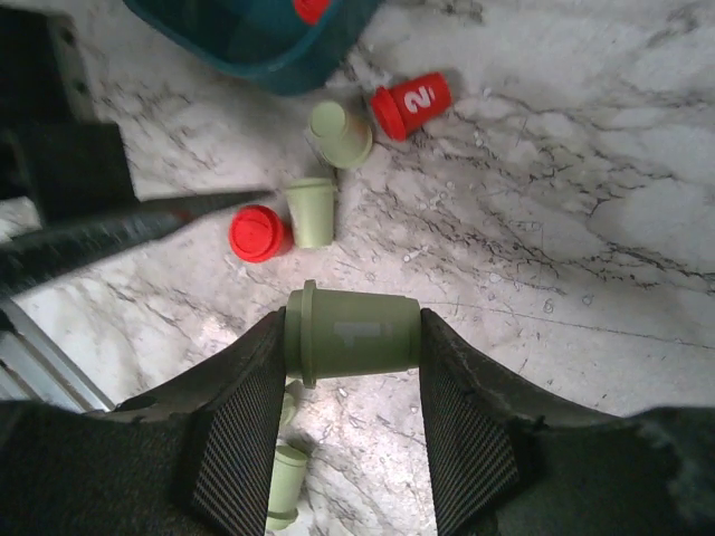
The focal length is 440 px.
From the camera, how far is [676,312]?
0.823ft

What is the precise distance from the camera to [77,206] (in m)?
0.19

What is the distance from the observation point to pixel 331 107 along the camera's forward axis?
10.33 inches

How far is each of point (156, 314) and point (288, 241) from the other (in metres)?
0.13

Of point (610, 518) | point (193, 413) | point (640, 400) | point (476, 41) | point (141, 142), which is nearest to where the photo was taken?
point (610, 518)

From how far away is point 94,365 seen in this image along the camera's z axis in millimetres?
349

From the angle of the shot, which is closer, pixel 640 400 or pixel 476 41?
pixel 640 400

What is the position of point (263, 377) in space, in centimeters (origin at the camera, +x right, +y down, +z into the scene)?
(-2.3, 2.5, 10.3)

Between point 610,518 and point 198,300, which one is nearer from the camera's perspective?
point 610,518

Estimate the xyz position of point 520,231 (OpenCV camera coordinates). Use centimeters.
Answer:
(10.0, -2.4, 27.3)

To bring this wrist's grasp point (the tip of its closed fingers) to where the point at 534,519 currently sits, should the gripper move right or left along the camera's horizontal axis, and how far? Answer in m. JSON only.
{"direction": "right", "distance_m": 0.030}

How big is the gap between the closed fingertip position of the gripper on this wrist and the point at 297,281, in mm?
165

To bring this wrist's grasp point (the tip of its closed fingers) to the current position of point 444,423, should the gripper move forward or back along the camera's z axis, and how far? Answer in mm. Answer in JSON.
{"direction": "back", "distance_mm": 46}

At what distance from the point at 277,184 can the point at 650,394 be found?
0.27 meters

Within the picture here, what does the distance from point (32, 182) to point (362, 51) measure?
219 millimetres

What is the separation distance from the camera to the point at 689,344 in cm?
24.8

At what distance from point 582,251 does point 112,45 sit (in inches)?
15.37

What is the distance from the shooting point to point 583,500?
0.05 meters

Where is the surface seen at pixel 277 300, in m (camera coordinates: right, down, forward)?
(-0.058, 0.022, 0.312)

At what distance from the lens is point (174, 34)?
26.2cm

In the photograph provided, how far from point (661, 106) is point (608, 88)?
0.03 metres

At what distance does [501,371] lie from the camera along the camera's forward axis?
94 mm

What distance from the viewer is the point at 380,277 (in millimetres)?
295

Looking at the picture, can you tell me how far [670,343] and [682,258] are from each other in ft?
0.16

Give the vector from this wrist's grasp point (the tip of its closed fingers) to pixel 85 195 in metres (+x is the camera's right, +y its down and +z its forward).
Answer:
(-0.115, -0.051, 0.042)

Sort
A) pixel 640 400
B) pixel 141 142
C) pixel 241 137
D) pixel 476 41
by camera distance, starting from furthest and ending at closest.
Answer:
pixel 141 142
pixel 241 137
pixel 476 41
pixel 640 400

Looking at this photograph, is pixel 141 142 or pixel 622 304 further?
pixel 141 142
